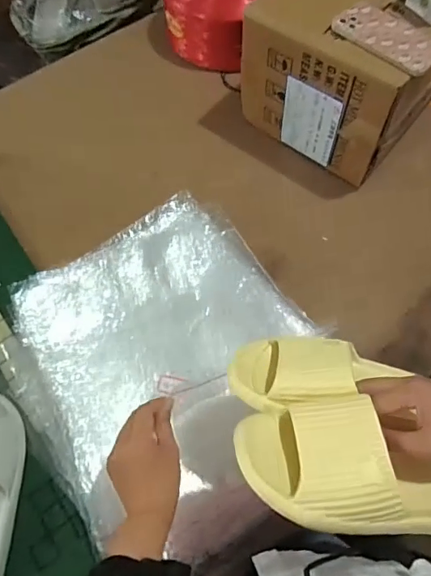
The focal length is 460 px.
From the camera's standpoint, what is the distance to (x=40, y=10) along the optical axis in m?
1.024

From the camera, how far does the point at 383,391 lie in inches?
16.51

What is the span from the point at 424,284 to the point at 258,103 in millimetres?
424

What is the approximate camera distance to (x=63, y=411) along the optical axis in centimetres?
63.3

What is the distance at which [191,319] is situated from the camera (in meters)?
0.695

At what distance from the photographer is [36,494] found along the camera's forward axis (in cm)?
64.3

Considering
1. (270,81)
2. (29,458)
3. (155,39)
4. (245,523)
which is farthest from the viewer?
(155,39)

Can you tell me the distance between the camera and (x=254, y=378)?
483 millimetres

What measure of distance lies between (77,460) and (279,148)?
0.628 meters

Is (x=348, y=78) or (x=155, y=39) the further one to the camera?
(x=155, y=39)

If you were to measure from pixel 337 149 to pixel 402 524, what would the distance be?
59.1cm

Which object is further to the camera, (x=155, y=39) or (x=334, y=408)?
(x=155, y=39)

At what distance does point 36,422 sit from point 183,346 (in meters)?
0.226

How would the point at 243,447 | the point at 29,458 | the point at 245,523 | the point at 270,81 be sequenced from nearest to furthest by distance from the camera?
the point at 243,447
the point at 245,523
the point at 29,458
the point at 270,81

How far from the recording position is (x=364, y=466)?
38.2 centimetres

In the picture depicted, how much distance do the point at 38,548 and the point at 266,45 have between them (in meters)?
0.781

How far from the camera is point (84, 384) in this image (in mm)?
645

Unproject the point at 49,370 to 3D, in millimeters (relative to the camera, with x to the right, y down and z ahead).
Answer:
(-223, 111, 648)

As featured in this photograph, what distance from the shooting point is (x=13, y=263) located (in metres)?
0.776

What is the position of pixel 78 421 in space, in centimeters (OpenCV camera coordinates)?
(-17.8, 17.4, 62.7)

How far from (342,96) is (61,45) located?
0.678 meters

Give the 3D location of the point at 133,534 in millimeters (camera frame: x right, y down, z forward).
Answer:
(-73, 222, 433)

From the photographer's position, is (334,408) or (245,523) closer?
(334,408)
